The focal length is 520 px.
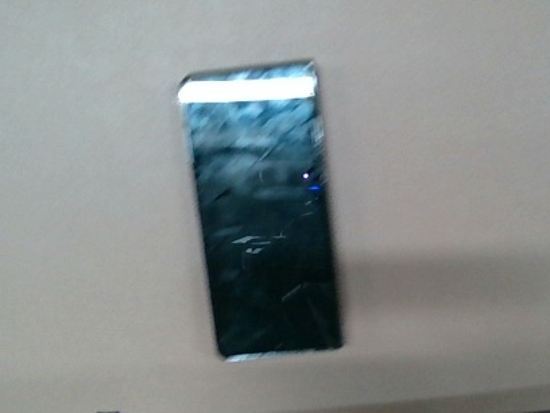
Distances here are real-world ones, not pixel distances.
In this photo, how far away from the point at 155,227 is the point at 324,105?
0.12 m

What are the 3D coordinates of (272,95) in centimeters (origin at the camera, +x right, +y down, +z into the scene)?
(-0.1, -5.9, 28.4)

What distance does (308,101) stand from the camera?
28.2cm

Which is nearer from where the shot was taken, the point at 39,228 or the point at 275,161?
the point at 275,161

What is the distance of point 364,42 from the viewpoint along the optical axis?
28.5 cm

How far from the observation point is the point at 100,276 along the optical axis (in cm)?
30.8

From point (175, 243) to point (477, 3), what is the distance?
21.2 cm

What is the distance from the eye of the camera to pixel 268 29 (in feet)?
0.95

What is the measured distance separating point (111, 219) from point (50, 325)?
7.4 cm

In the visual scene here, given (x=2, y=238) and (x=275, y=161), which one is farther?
(x=2, y=238)

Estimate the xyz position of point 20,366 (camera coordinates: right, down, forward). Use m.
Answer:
(-0.151, 0.096, 0.316)

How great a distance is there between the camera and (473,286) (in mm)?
292

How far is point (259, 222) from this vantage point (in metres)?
0.29

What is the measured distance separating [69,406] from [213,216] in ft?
0.49

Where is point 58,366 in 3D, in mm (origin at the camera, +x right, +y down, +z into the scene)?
(-129, 96, 314)

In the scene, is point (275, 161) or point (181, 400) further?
point (181, 400)

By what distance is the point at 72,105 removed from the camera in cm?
30.0

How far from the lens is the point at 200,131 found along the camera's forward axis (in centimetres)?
28.9

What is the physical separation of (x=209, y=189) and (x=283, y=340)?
3.72 inches

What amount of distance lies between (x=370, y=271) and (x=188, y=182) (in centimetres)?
11.5

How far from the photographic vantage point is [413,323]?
0.30 meters
